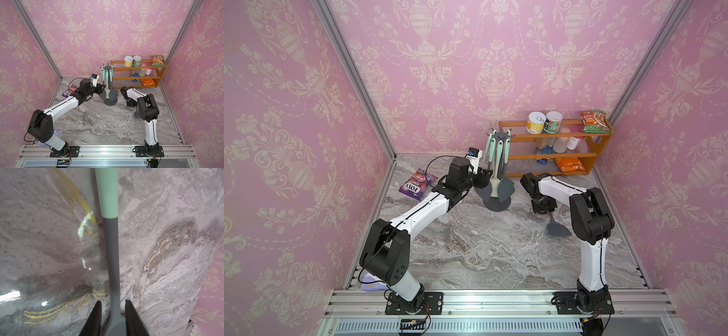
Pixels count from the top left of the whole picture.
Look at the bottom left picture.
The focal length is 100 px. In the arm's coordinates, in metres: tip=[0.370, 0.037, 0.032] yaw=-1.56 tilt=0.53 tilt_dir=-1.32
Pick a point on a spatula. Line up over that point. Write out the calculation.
Spatula: at (114, 269)
Going straight down, the gripper lands at: (103, 292)
Gap right in the picture: about 0.007 m
Gap up in the picture: about 0.028 m
Picture right, in the arm's axes = (cos(yaw), sin(yaw)) = (cos(-1.56), sin(-1.56)) = (0.011, -1.000)
Picture up, in the arm's axes = (-sin(yaw), cos(yaw)) = (1.000, 0.011)
Move = gap right * picture right + gap up * picture up = 0.007 * (0.011, -1.000) + 0.028 * (1.000, 0.011) = (0.028, -0.007) m
New position = tip + move = (0.370, 0.037) + (0.028, -0.007) = (0.398, 0.030) m
Length of the move = sqrt(0.028^2 + (-0.007)^2) = 0.029 m
Already lined up (within 0.02 m)? 0.029 >= 0.02, so no
